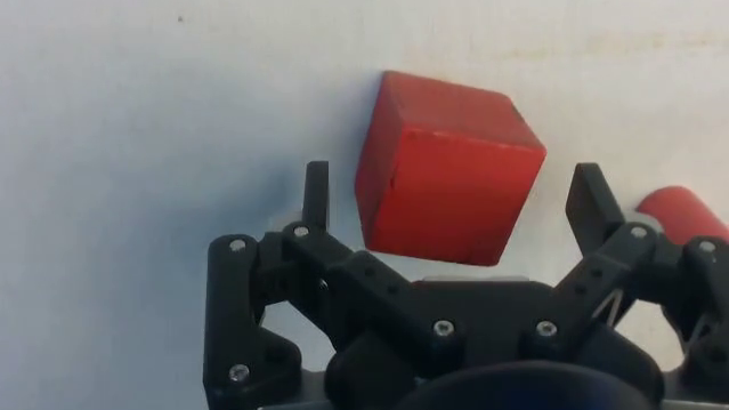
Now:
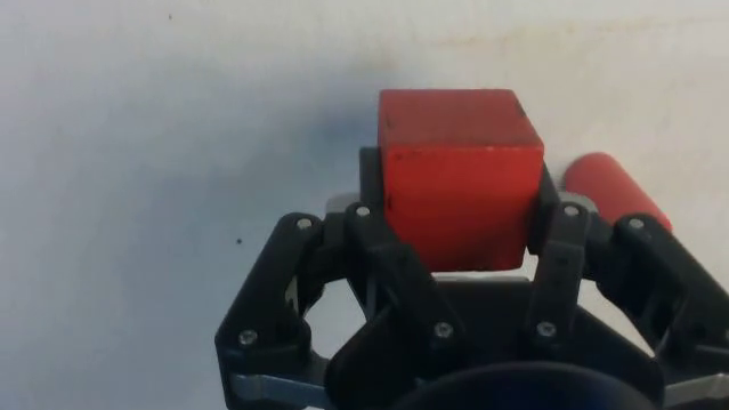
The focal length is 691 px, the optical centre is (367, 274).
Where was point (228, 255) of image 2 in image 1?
hidden
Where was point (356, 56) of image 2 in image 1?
[402, 68]
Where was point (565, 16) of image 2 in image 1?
[653, 27]
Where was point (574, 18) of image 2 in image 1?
[664, 30]
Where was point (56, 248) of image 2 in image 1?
[36, 284]
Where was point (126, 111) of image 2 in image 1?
[123, 127]
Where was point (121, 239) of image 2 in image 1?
[113, 275]
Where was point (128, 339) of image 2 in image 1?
[119, 386]
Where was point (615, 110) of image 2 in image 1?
[701, 138]
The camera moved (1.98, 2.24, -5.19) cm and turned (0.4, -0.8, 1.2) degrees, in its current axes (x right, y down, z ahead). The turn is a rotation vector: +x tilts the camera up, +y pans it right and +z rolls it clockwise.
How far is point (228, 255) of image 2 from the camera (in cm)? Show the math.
In image 1: hidden, so can't triangulate
Depth ~ 36.5 cm
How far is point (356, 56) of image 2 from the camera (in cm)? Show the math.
In image 1: (402, 68)
Lens distortion: small
Without the rotation = (402, 68) rotated by (-0.4, 0.8, -1.2) degrees = (407, 72)
Disparity in x = 407 - 356 = 51 px
Pixels from centre = 407 - 367 = 40 px
Depth = (focal length * move right - pixels from centre * move ahead) / disparity = (691 * 1.98 - 40 * (-5.19)) / 51 = (1368.18 - (-207.6)) / 51 = 1575.78 / 51 = 30.9 cm
